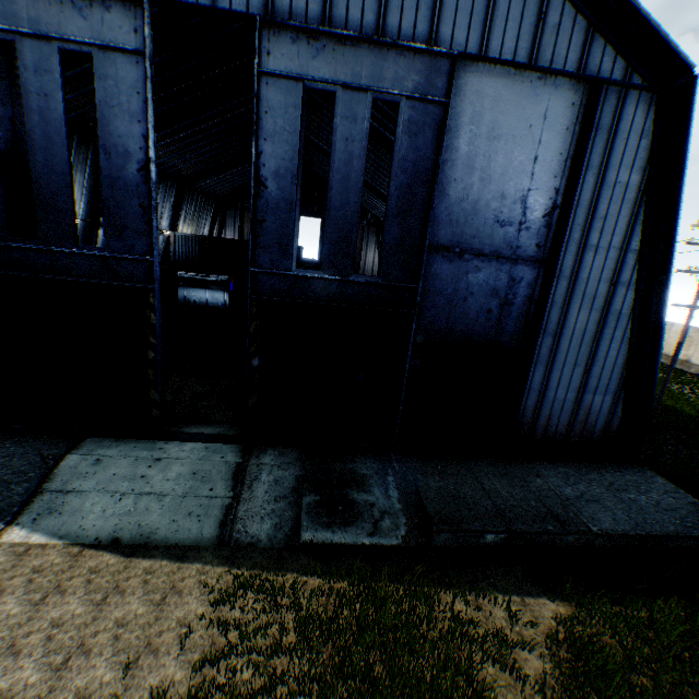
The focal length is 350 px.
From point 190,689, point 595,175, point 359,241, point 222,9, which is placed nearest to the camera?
point 190,689

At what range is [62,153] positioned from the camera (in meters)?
8.14

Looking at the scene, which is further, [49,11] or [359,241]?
[359,241]

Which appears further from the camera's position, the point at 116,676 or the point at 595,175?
the point at 595,175

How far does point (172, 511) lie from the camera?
8102 mm

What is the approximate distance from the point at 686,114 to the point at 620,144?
1510 mm

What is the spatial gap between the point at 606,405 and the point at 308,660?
36.8ft

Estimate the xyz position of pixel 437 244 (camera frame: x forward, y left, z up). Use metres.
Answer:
(9.55, -2.40, 2.88)

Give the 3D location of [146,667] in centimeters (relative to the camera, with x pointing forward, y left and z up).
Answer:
(534, 310, -486)

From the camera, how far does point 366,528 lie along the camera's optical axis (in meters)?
8.21

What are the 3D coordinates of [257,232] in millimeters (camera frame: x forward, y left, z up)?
(8938, 2360, 3002)

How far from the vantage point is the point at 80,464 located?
28.9ft

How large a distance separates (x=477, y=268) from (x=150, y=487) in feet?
33.7

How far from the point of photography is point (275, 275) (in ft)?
30.4

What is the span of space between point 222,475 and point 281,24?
1075 cm

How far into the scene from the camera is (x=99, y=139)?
8.12 metres

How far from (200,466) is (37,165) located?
818 cm

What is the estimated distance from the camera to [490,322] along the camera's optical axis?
405 inches

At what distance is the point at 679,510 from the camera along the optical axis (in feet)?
31.2

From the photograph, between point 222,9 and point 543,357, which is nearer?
point 222,9

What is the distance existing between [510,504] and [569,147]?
370 inches

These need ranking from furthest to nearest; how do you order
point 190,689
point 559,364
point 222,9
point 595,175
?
point 559,364 > point 595,175 > point 222,9 > point 190,689

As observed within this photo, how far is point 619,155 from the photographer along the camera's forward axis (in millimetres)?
9336
